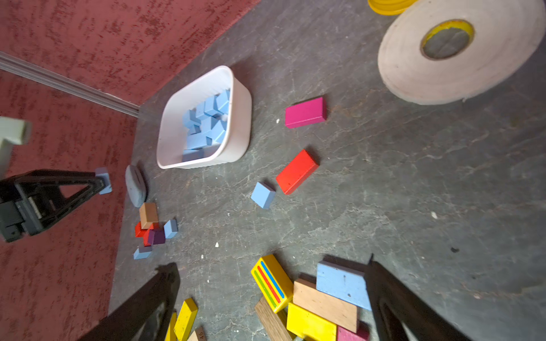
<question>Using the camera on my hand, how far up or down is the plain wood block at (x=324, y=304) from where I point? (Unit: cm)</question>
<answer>Down: 13.9 cm</answer>
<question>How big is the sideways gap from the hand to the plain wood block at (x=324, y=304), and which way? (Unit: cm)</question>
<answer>Right: 6.2 cm</answer>
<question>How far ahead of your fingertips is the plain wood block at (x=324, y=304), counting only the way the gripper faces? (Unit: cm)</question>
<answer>Roughly 6.7 cm</answer>
